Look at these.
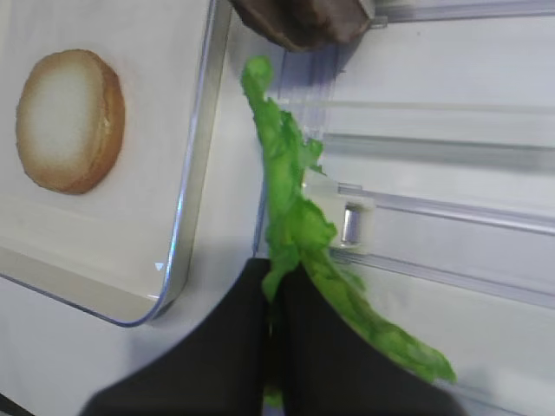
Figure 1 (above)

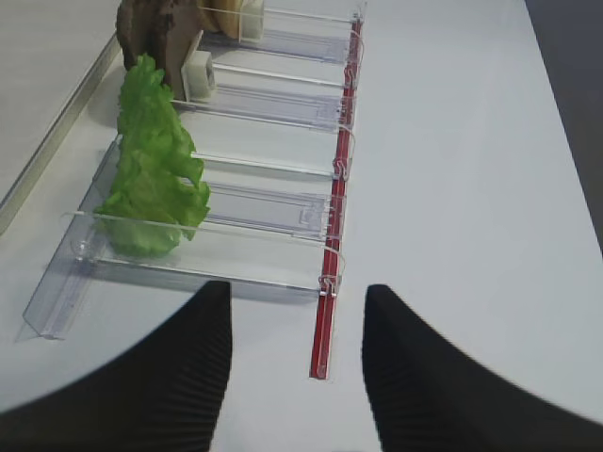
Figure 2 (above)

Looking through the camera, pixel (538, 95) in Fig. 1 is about 172 millimeters away.
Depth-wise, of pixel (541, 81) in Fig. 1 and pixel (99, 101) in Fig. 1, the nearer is pixel (541, 81) in Fig. 1.
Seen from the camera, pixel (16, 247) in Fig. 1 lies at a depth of 321 millimeters.
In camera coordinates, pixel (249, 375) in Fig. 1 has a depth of 64 millimeters.
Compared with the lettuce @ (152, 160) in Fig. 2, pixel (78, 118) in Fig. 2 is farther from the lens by 111 millimeters.
